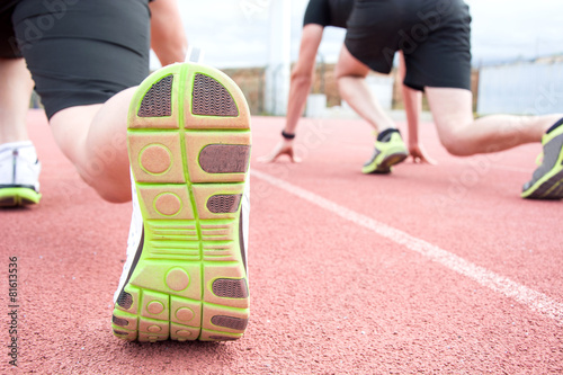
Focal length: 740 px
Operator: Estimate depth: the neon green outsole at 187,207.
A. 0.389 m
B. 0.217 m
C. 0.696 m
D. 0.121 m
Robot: C. 0.696 m
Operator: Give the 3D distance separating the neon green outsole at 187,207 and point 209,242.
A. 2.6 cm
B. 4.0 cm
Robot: B. 4.0 cm
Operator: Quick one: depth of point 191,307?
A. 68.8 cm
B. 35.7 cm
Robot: A. 68.8 cm
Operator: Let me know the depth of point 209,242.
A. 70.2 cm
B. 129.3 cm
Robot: A. 70.2 cm
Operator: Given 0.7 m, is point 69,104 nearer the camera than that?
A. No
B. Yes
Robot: A. No
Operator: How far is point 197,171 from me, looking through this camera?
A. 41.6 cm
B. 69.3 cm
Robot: B. 69.3 cm
